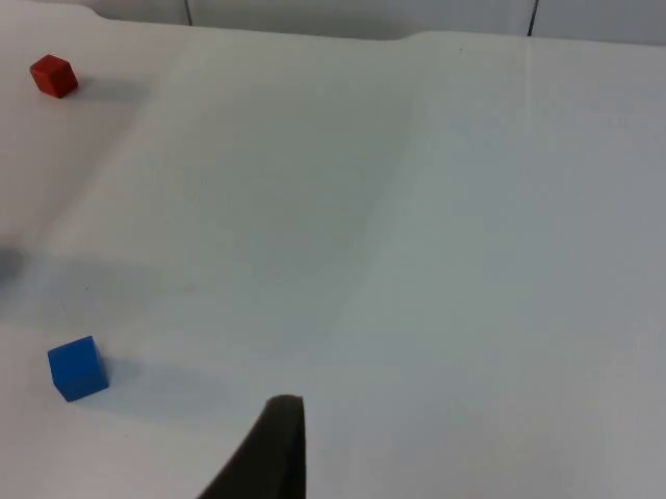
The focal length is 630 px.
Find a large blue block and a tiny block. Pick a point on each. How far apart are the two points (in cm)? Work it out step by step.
Large blue block: pixel (77, 368), depth ≈ 41.6 cm
Tiny block: pixel (52, 72), depth ≈ 63.2 cm
Offset across the image ≈ 28.2 cm
Depth offset = 63.2 − 41.6 = 21.6 cm
Total distance = √(offset across the image² + depth offset²) = √(28.2² + 21.6²) = 35.5 cm
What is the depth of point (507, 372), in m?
0.44
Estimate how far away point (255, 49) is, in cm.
70.8
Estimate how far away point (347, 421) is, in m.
0.41
